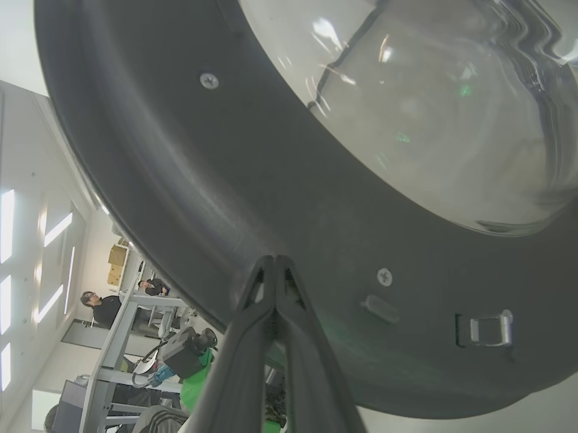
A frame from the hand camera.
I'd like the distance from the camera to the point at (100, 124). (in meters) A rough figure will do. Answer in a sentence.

The point at (100, 124) is at a depth of 0.12 meters.

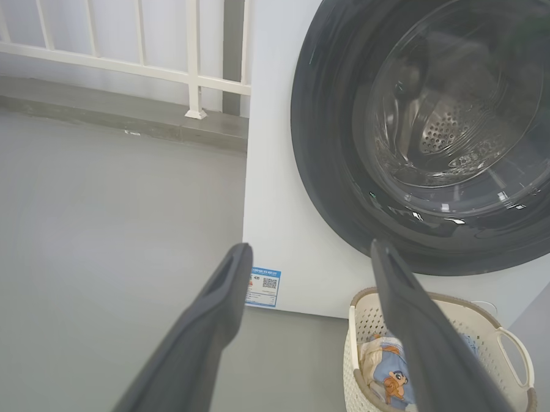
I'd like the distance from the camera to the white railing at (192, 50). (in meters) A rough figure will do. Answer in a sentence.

The white railing at (192, 50) is at a depth of 1.17 meters.

